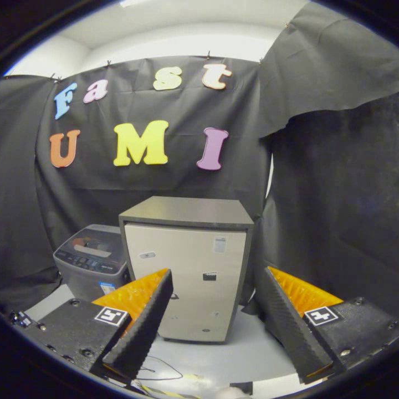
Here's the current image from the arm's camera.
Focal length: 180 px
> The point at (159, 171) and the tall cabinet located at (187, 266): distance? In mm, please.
781 millimeters.
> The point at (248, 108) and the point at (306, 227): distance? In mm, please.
901 millimeters.
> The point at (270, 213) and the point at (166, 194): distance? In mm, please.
640 millimeters.
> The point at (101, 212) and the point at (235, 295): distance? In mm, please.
1061 millimeters.
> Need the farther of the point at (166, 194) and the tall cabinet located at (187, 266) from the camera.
The point at (166, 194).
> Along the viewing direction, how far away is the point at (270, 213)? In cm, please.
94.4 centimeters.
